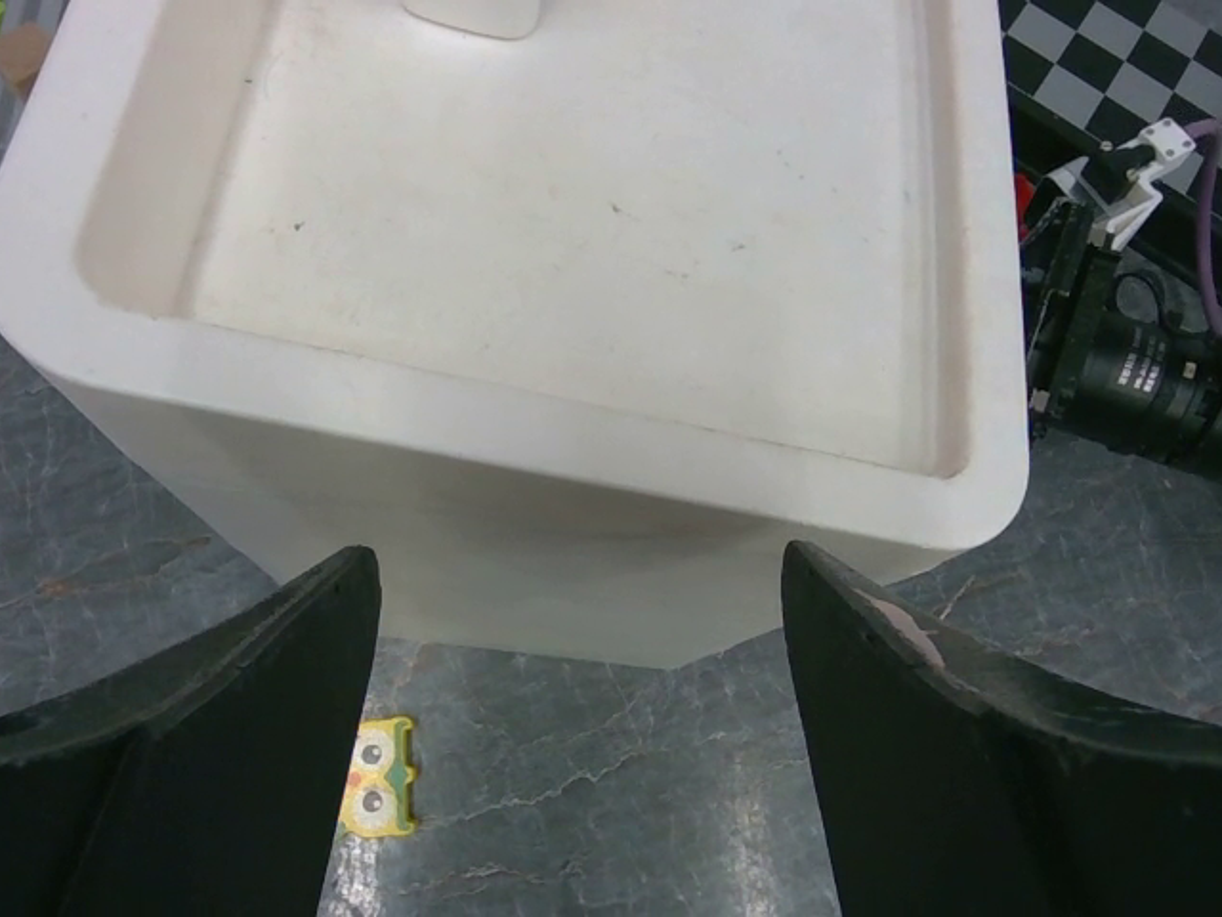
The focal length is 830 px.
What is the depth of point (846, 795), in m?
0.112
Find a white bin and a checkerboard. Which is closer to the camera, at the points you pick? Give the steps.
White bin: at (537, 310), depth ≈ 17.7 cm
Checkerboard: at (1117, 65), depth ≈ 51.4 cm
Comparison: 17.7 < 51.4
Closer: white bin
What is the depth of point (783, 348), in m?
0.183
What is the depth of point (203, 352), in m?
0.131
